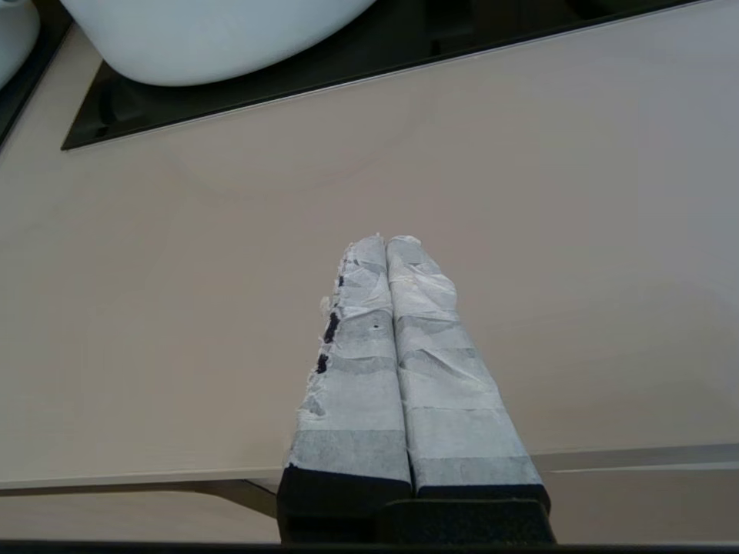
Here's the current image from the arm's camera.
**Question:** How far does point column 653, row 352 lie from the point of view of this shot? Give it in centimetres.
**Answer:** 22 cm

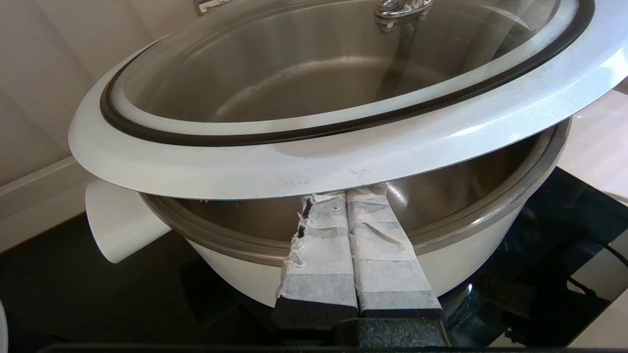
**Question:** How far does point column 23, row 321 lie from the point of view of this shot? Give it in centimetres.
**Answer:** 28 cm

